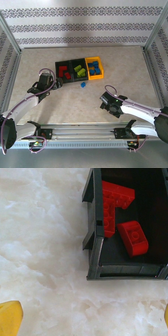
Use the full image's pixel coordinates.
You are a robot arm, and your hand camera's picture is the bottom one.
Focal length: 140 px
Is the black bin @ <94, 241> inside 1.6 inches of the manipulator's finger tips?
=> no
